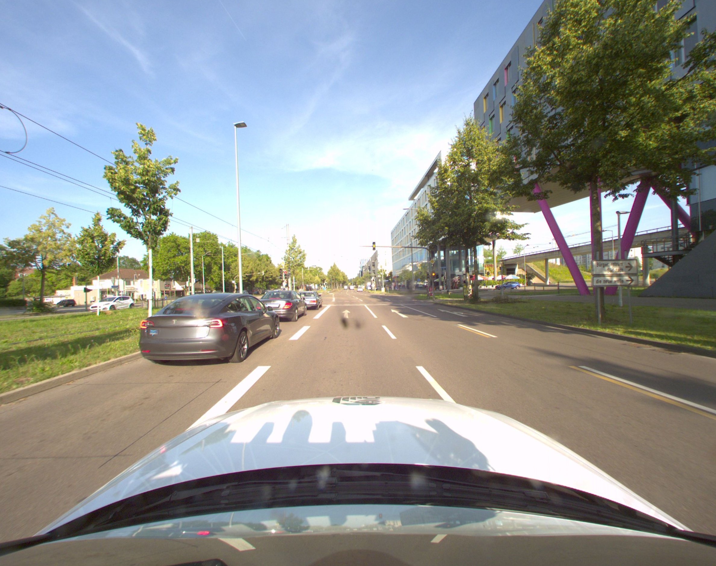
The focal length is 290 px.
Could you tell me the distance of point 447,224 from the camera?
21855 millimetres

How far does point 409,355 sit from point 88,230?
2198 centimetres

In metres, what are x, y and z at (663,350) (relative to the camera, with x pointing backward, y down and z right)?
(-6.70, 1.51, 6.88)

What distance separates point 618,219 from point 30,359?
22329 mm

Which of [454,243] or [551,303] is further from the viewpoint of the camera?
[454,243]

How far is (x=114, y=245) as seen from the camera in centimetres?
1911

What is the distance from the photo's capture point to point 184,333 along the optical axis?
209 inches

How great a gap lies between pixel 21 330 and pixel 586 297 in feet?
110

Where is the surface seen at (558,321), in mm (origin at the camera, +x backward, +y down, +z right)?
(-11200, 1430, 7601)

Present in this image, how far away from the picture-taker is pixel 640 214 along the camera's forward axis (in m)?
23.7

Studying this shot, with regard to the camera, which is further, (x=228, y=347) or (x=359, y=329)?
(x=359, y=329)

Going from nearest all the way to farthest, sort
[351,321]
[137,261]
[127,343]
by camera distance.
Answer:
[127,343] < [351,321] < [137,261]

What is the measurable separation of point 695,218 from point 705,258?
4.32m

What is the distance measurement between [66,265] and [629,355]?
1825 inches

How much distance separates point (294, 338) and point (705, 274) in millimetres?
22762

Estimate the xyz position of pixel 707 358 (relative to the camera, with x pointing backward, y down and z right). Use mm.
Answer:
(-5951, 1490, 6964)

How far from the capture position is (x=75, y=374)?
4844mm

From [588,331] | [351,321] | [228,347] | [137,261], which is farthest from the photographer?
[137,261]

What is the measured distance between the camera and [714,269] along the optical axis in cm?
1622

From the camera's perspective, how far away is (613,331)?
333 inches

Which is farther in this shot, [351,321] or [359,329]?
[351,321]

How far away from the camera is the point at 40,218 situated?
3047 centimetres

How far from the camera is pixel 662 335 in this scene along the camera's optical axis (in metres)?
7.73
